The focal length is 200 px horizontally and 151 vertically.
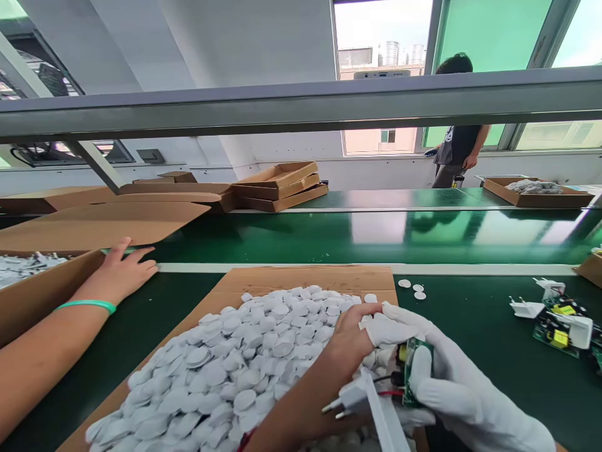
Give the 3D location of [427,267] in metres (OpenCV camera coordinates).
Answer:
(0.284, 0.128, 0.391)

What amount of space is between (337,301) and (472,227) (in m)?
3.479

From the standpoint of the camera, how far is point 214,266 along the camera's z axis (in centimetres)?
58.7

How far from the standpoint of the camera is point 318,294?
358 mm

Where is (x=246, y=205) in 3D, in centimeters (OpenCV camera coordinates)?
(-25.9, -13.9, 112.2)

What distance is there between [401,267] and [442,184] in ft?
5.079

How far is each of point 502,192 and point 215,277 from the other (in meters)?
1.213

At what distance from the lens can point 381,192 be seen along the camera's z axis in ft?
3.916

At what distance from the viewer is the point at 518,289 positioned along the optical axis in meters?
0.289

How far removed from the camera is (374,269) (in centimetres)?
41.9

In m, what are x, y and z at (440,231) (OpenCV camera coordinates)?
(1.935, 0.098, 2.356)

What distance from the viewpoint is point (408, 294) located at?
351mm

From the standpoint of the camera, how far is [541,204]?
1075mm

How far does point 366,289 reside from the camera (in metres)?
0.387

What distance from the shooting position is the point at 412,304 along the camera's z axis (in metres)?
0.334
